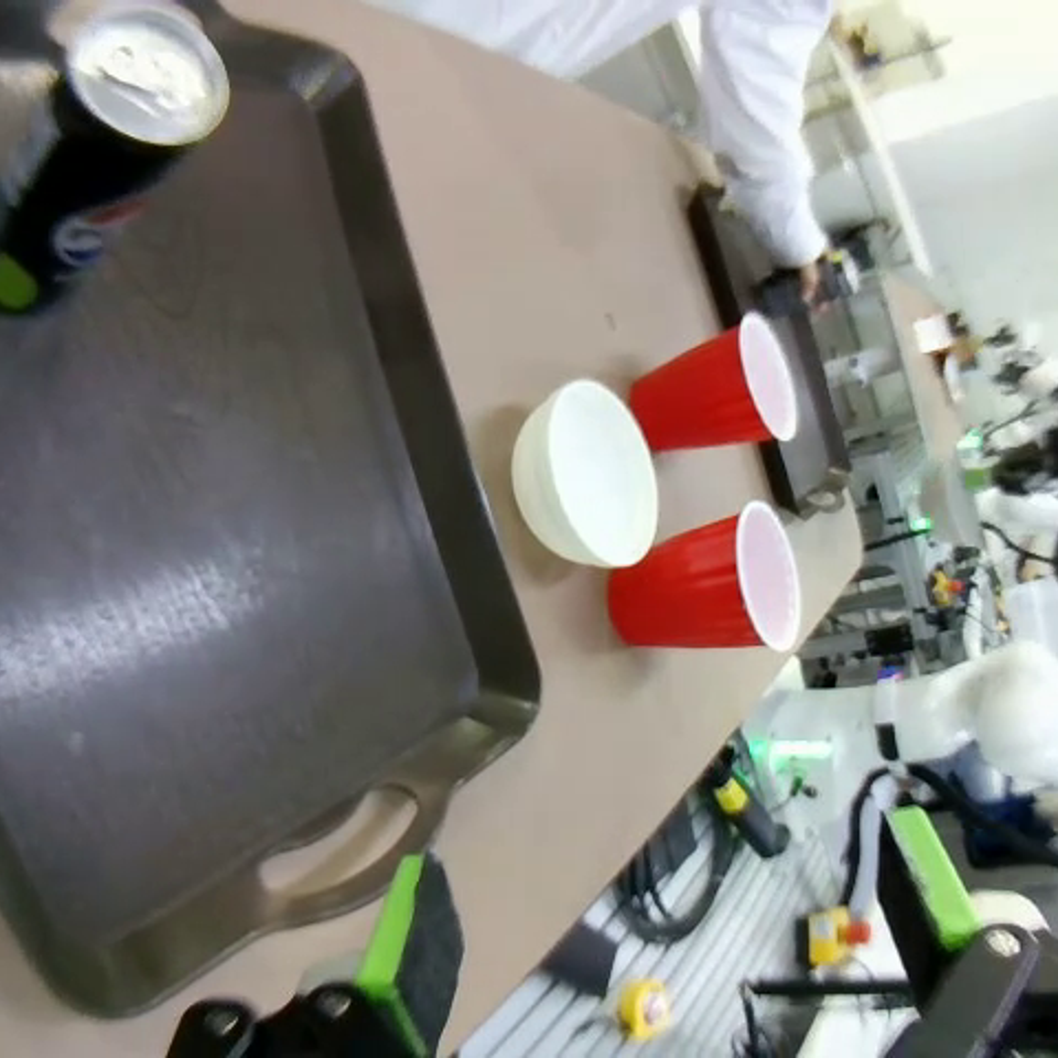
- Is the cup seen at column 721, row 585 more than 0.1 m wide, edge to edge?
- Nope.
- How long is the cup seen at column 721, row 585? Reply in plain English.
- Measured end to end, the cup seen at column 721, row 585 is approximately 0.129 m.
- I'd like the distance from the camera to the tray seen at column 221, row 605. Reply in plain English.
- The distance from the camera to the tray seen at column 221, row 605 is 0.284 m.
